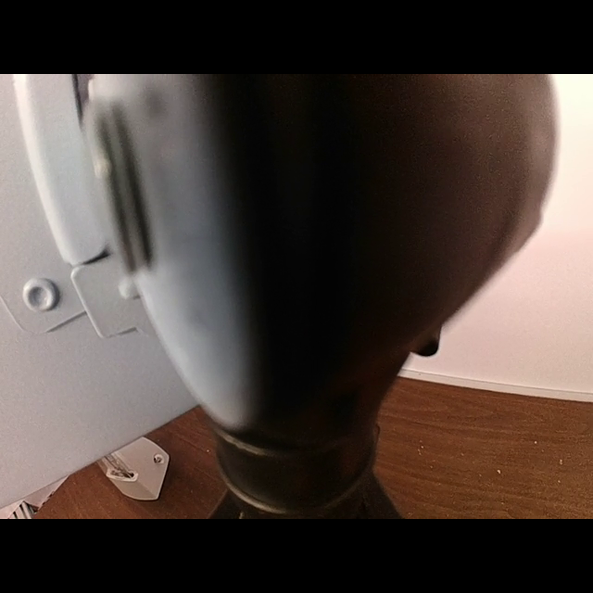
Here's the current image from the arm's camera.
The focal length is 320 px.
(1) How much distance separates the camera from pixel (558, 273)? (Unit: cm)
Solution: 35.6
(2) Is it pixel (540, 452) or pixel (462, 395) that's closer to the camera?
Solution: pixel (540, 452)
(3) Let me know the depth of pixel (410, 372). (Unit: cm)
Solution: 59.0
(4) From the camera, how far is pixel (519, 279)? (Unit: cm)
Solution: 39.6
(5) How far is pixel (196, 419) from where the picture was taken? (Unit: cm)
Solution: 60.7
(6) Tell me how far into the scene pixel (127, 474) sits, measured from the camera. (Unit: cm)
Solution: 42.8
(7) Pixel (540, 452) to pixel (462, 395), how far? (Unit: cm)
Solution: 18.6
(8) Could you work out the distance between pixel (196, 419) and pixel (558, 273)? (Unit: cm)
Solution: 71.4
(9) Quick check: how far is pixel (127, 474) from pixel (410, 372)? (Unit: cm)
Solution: 56.7
